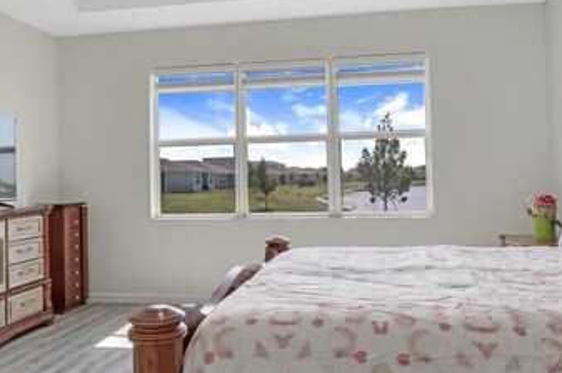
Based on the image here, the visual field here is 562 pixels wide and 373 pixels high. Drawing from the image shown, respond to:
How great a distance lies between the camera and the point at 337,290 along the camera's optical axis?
2040mm

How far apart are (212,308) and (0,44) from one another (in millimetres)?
3748

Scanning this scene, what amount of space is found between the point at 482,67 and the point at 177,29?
9.06 feet

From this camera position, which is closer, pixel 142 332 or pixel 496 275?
pixel 142 332

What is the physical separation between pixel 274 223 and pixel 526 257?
2.71 metres

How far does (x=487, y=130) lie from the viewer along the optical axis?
187 inches

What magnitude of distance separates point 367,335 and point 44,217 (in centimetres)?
363

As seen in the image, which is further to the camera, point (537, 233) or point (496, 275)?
point (537, 233)

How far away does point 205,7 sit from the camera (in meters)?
4.59

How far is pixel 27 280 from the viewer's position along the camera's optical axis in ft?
14.1

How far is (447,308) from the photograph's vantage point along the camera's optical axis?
67.9 inches

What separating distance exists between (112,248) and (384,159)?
2.67 m

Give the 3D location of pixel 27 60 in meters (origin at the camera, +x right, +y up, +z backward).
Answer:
(-2.24, 1.12, -4.99)

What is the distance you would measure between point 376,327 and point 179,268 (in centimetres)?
384

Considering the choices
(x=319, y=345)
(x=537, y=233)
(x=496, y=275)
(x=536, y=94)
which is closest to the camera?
(x=319, y=345)

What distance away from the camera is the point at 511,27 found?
468 centimetres

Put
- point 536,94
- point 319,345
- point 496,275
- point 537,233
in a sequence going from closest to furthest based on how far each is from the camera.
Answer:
point 319,345
point 496,275
point 537,233
point 536,94

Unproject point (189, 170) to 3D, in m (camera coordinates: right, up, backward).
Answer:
(-0.87, 0.16, -5.40)

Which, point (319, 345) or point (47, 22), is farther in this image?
point (47, 22)

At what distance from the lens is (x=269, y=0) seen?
444 cm

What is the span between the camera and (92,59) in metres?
5.39

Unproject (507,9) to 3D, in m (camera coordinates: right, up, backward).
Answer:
(1.92, 1.51, -4.67)

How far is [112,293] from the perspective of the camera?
17.7ft
